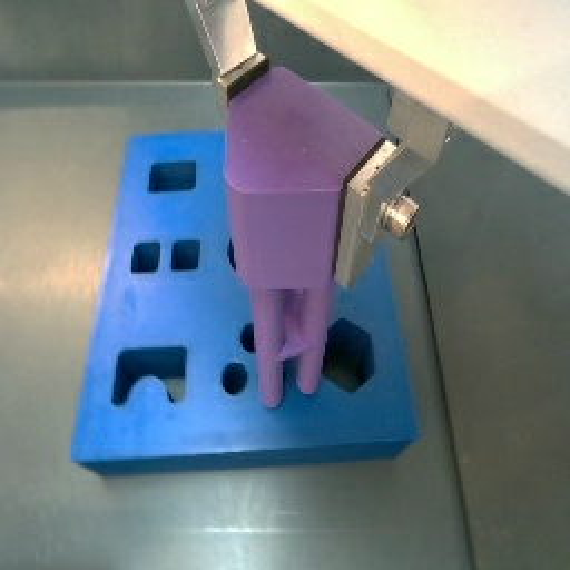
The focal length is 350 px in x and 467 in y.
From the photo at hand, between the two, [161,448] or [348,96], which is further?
[348,96]

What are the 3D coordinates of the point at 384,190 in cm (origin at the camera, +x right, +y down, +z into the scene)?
(3.4, -2.3, 11.1)

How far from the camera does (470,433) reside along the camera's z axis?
0.261 m

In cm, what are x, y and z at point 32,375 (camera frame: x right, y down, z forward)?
(-21.1, 5.8, 29.5)

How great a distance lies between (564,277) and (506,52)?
0.236 m

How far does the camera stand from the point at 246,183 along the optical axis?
113mm

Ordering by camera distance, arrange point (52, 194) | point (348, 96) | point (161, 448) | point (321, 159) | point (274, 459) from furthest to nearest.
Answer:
point (348, 96) > point (52, 194) > point (274, 459) > point (161, 448) > point (321, 159)

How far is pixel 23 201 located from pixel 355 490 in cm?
39.7

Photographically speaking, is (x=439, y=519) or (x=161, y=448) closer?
(x=161, y=448)

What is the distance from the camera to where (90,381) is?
0.791ft

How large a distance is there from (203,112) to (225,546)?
0.358 metres

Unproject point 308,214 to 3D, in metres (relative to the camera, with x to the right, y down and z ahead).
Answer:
(0.010, -0.018, 0.119)

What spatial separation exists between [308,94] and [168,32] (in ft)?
1.188

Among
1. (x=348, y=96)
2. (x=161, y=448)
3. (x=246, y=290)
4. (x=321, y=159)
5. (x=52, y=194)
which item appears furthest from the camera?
(x=348, y=96)

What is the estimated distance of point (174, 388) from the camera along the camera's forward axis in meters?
0.280

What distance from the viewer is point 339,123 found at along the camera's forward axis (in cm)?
12.7

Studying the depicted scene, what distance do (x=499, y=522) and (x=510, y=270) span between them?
0.446 feet

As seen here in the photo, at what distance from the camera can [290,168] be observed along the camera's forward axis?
0.116 metres

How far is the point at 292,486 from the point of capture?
260 mm

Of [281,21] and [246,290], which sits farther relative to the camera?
[281,21]

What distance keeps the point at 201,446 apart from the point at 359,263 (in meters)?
0.149

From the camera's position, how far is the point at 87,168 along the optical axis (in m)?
0.392

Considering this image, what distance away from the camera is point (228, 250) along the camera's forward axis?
288mm
